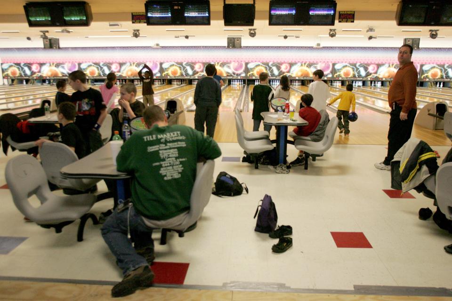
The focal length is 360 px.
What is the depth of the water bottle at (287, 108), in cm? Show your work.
Edge pixels: (287, 100), (287, 114)
Physical size across the view ≈ 19.5 cm
Apparent size = 114 - 100 = 14 px
Distance from the camera = focal length * physical size / apparent size = 360 * 19.5 / 14 = 501.4 cm
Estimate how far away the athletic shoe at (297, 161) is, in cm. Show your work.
Edge pixels: (289, 162), (304, 160)
Physical size across the view ≈ 20.0 cm
Apparent size = sqrt((304 - 289)^2 + (162 - 160)^2) = 15 px
Distance from the camera = focal length * physical size / apparent size = 360 * 20.0 / 15 = 480.0 cm
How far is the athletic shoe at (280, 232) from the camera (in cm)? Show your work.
Edge pixels: (268, 234), (292, 228)
Physical size across the view ≈ 18.6 cm
Apparent size = sqrt((292 - 268)^2 + (234 - 228)^2) = 25 px
Distance from the camera = focal length * physical size / apparent size = 360 * 18.6 / 25 = 267.8 cm
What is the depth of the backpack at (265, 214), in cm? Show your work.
Edge pixels: (267, 194), (263, 233)
Physical size across the view ≈ 31.0 cm
Apparent size = sqrt((267 - 263)^2 + (233 - 194)^2) = 39 px
Distance from the camera = focal length * physical size / apparent size = 360 * 31.0 / 39 = 286.2 cm
